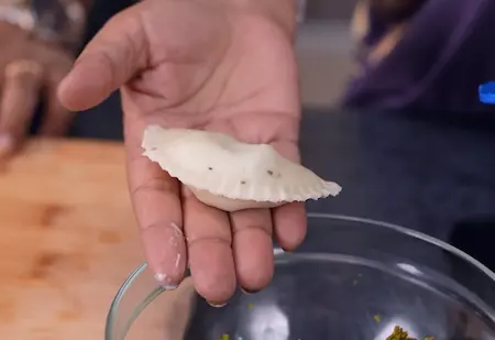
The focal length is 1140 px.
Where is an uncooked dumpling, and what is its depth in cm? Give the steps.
Pixel: (232, 170)
Edge pixels: (142, 145), (336, 194)
Apparent size = √((336 - 142)² + (194 - 145)²) = 200 px
Actual size ≈ 9.3 cm
Depth = focal length · actual size / apparent size = 1140 · 9.3 / 200 = 53.0 cm
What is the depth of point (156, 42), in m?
0.571
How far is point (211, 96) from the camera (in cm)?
59.4
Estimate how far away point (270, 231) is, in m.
0.523
